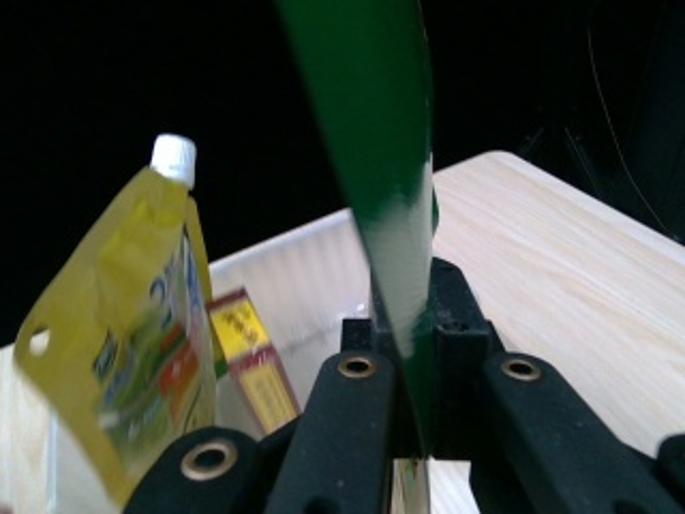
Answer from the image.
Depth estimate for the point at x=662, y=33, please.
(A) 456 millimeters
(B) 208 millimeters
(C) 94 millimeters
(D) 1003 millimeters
D
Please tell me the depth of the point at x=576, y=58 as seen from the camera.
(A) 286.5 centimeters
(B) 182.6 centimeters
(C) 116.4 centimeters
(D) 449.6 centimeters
C
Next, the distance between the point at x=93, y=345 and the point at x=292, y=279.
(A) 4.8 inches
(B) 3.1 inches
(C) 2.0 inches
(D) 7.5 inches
D
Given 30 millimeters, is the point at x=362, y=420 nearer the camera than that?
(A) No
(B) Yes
A
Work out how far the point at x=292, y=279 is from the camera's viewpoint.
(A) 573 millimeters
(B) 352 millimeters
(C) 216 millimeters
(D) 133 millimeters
B
